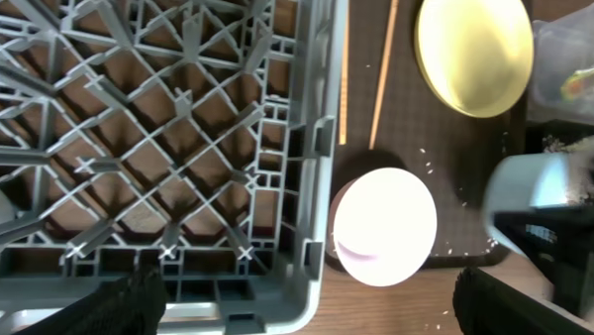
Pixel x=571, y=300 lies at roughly 24 centimetres from the camera.
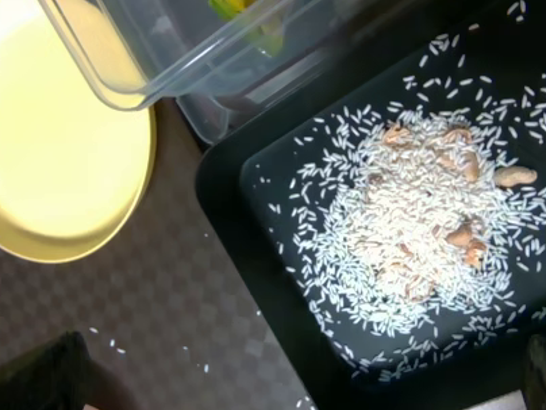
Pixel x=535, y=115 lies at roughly 22 centimetres from the camera.
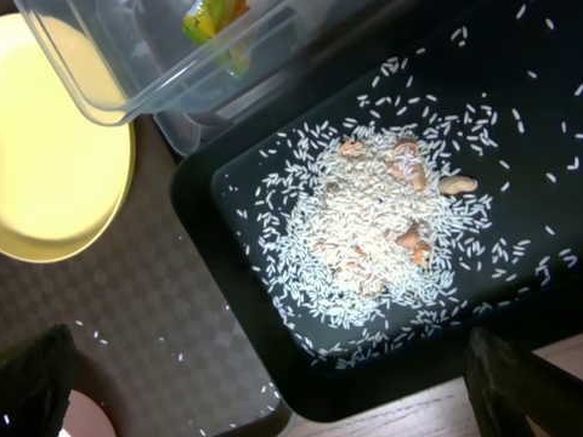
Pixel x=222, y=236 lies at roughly 28 centimetres from the camera.
